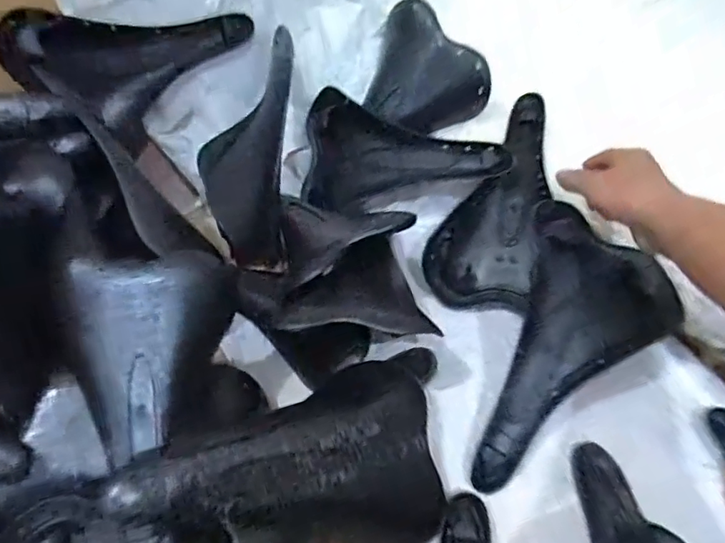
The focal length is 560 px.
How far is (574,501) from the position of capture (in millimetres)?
467

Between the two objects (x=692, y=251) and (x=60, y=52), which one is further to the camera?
(x=60, y=52)

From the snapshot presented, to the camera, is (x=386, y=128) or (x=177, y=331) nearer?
(x=177, y=331)

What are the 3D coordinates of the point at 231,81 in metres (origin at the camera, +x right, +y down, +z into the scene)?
(-0.160, -0.231, 0.684)

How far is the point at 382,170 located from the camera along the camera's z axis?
0.664 metres

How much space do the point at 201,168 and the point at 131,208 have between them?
80 millimetres

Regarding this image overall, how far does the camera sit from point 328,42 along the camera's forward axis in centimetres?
68.2

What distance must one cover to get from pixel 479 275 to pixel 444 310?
52 mm

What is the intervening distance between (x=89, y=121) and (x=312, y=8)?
0.289 meters

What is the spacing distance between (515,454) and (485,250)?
0.217 m

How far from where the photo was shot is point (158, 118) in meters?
0.659

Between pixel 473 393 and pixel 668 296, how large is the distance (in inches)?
7.57

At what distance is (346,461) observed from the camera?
0.423 meters

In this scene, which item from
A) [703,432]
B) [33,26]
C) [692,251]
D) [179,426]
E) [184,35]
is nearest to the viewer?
[692,251]

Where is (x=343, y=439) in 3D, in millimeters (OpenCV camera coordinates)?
(-14, 128, 428)

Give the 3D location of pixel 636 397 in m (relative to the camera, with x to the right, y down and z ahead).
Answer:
(0.250, 0.115, 0.512)

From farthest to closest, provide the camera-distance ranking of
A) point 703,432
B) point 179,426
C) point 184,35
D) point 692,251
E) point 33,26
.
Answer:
1. point 184,35
2. point 33,26
3. point 703,432
4. point 179,426
5. point 692,251

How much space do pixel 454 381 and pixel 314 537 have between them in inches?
7.42

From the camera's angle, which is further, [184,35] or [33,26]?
[184,35]

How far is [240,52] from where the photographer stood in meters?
0.671

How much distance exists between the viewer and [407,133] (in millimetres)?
639

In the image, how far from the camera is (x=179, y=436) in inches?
17.33

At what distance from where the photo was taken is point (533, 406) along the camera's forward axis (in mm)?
497
